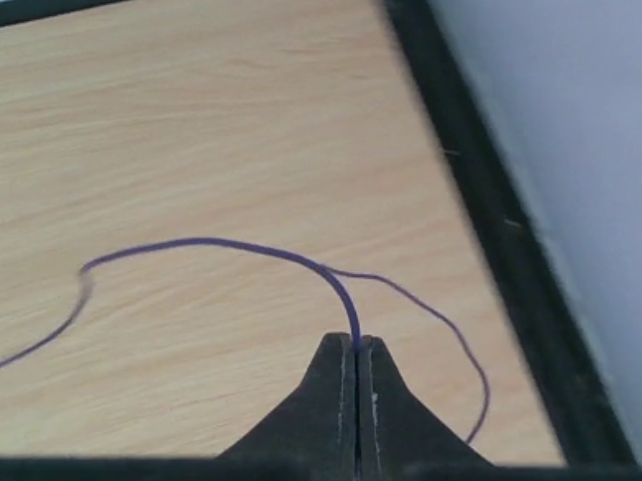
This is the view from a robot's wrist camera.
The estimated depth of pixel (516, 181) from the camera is 54.0 centimetres.
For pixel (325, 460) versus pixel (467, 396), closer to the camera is pixel (325, 460).
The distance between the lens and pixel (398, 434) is 8.6 centimetres.
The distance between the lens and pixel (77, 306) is 44.6 centimetres.
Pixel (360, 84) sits 51.3 centimetres from the camera.
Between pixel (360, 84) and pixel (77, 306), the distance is 26.7 centimetres.
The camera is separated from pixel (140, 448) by 41.7 centimetres.
